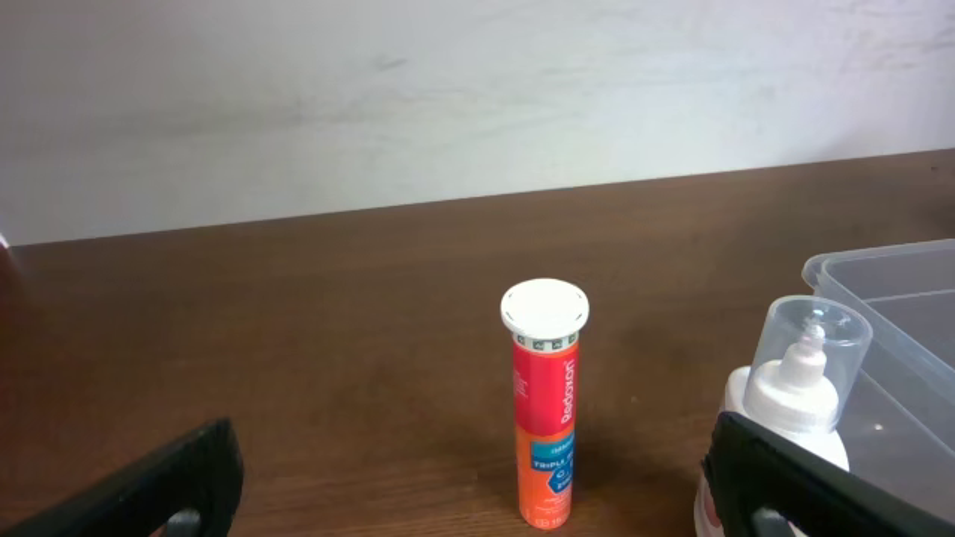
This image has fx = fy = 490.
In gripper-forward terms, how far away is the white bottle from the tips?
(A) 14 cm
(B) 4 cm
(C) 27 cm
(D) 8 cm
(D) 8 cm
What's the camera depth reading for the container located at column 893, row 281?
(A) 27 cm
(B) 73 cm
(C) 44 cm
(D) 16 cm
(A) 27 cm
The container located at column 893, row 281: left or right of the hand?
(A) right
(B) left
(A) right
